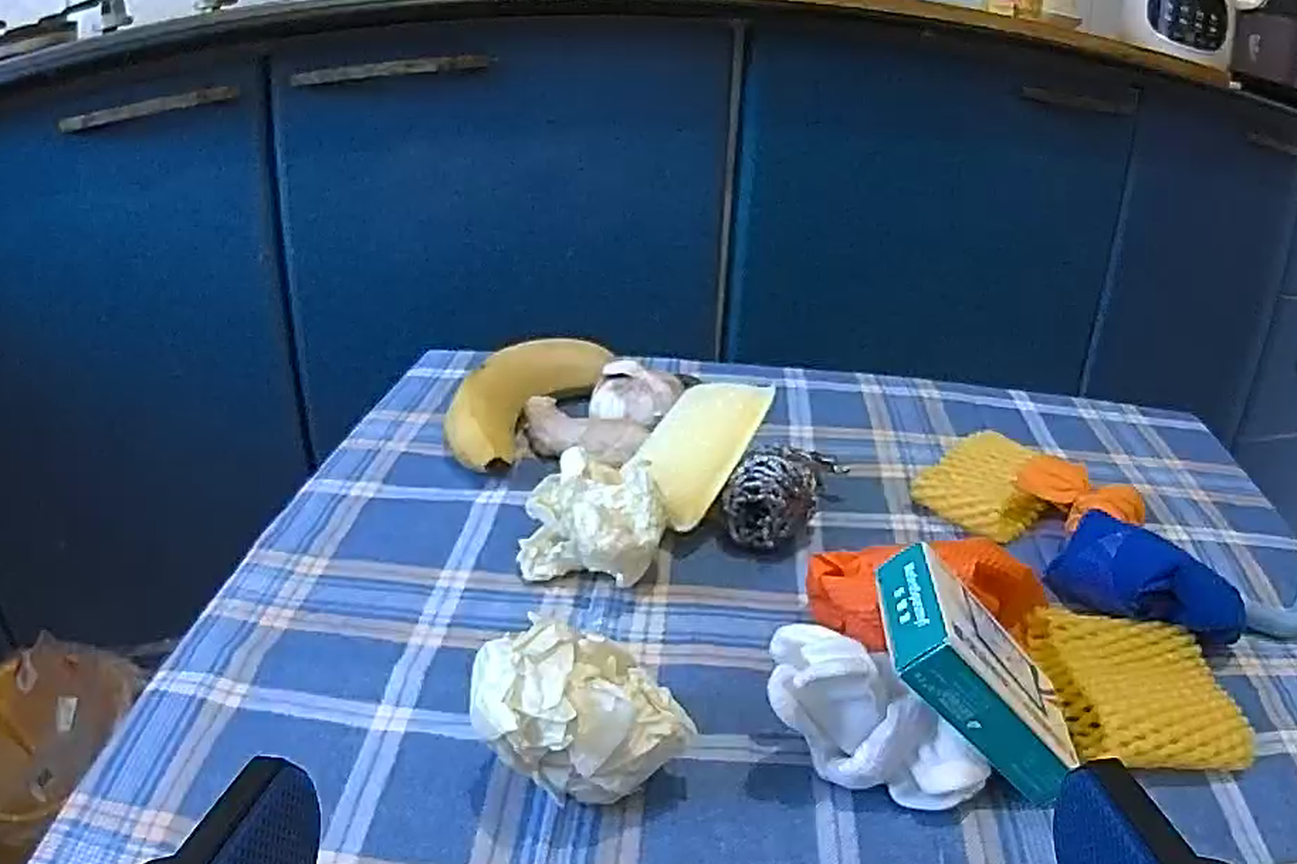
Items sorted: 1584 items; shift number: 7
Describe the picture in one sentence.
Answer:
A table with a checked cloth stands in front of a row of cupboards, holding a banana, garlic, crumpled wads, a small box, netting and bundles of cloth or plastic, with two gripper fingers at the bottom edge.
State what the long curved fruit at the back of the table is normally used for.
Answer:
Eating
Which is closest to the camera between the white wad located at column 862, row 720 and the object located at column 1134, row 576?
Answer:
Going with the white wad.
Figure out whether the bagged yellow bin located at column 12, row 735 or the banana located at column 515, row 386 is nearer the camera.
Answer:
The nearer one is the banana.
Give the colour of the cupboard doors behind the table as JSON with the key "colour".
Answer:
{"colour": "blue"}
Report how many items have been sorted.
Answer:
1584 items
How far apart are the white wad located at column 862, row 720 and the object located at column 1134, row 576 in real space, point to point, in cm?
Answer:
About 14.9 cm apart.
